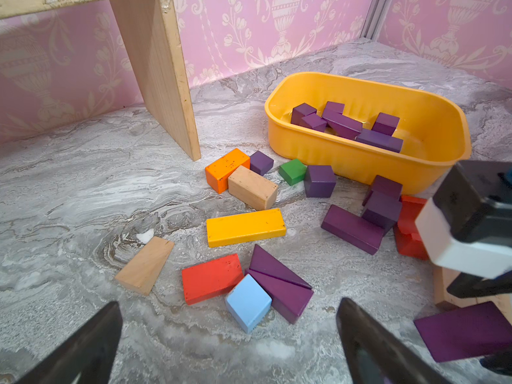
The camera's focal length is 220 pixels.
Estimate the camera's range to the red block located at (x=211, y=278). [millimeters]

219 millimeters

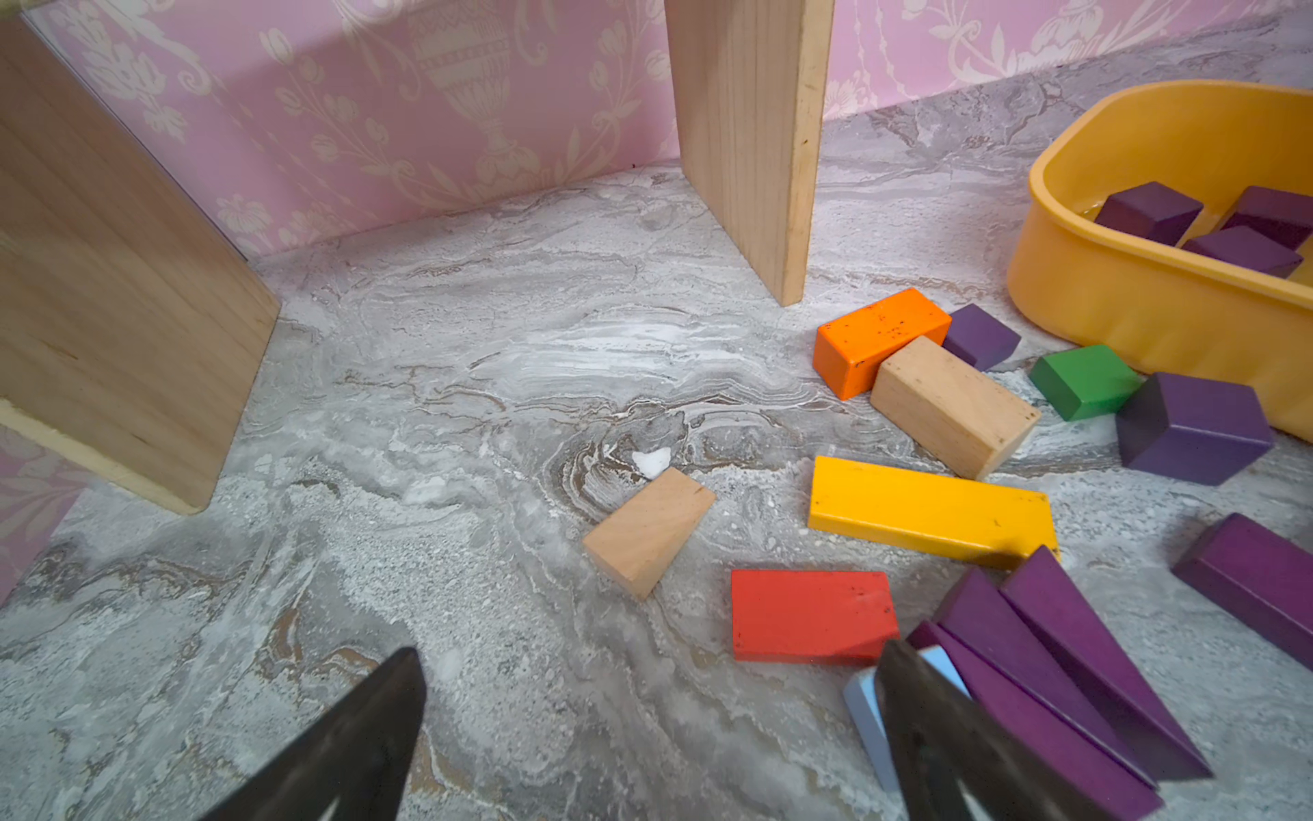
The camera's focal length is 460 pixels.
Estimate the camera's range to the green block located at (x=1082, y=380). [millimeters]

215 millimeters

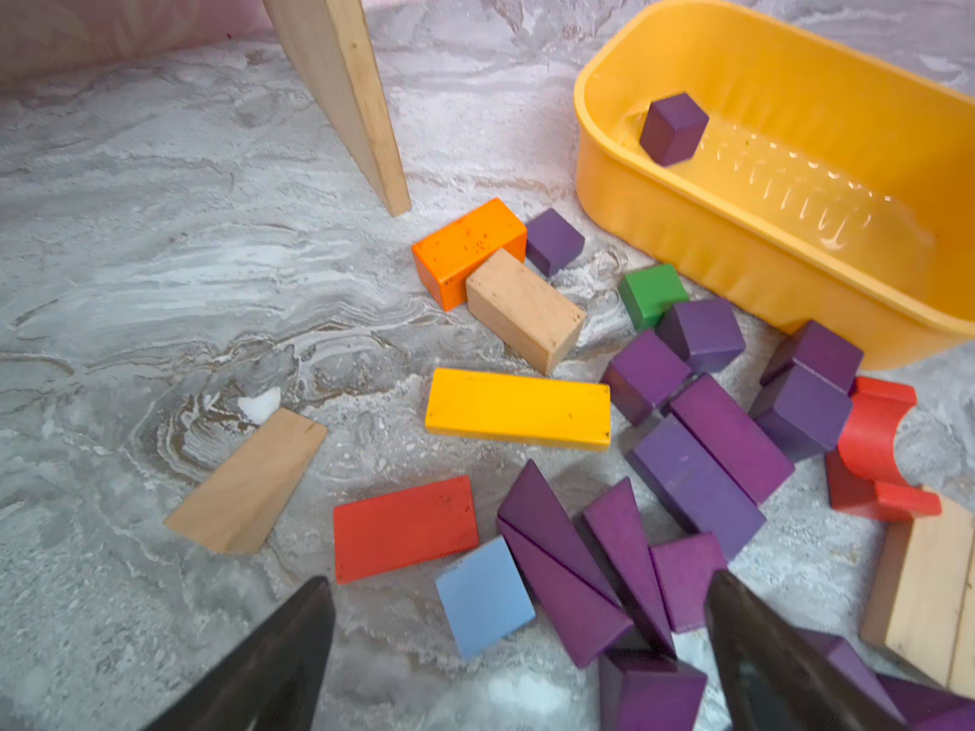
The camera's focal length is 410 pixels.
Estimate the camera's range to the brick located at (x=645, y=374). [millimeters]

198 millimeters

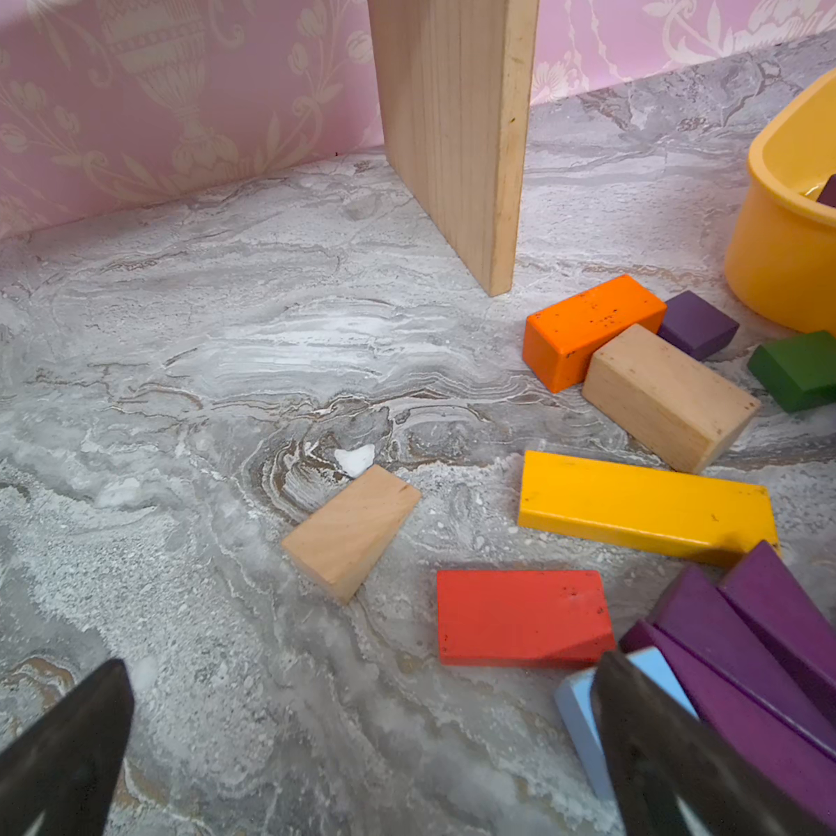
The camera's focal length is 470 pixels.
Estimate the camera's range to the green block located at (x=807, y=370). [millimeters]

209 millimeters

